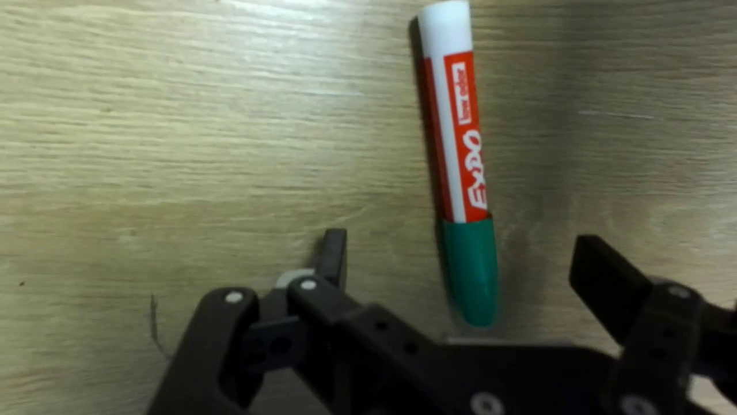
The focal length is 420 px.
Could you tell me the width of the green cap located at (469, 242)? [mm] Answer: About 21 mm.
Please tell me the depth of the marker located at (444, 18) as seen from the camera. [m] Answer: About 0.148 m.
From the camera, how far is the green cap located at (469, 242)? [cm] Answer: About 17.3 cm.
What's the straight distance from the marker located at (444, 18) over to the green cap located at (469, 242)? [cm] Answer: About 8.6 cm.
